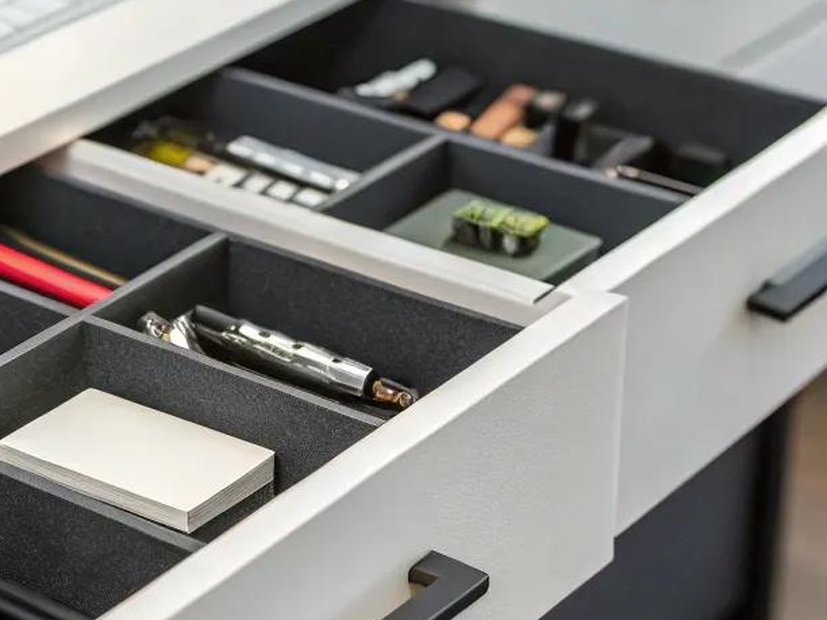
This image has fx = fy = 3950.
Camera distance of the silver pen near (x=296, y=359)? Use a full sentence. From the lens, the silver pen near (x=296, y=359) is about 1.49 m away.
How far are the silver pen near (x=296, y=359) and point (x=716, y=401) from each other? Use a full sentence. The distance from the silver pen near (x=296, y=359) to point (x=716, y=401) is 0.19 m.
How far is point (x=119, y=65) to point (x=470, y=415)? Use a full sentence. The distance of point (x=119, y=65) from point (x=470, y=415) is about 0.29 m.
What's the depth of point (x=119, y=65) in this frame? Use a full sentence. The distance between the camera and point (x=119, y=65) comes out to 1.61 m.
